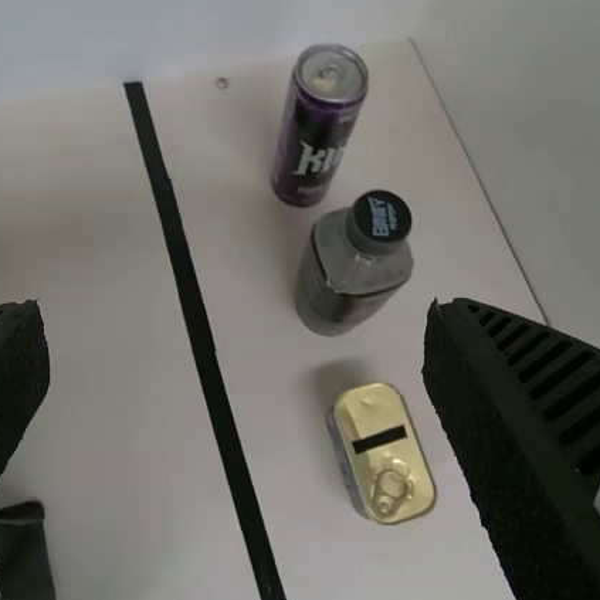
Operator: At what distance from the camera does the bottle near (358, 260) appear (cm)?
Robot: 36.6 cm
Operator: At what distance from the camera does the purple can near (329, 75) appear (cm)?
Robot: 40.3 cm
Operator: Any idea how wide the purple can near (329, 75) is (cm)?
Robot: 5.4 cm
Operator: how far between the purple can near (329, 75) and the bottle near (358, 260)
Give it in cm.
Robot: 14.1 cm
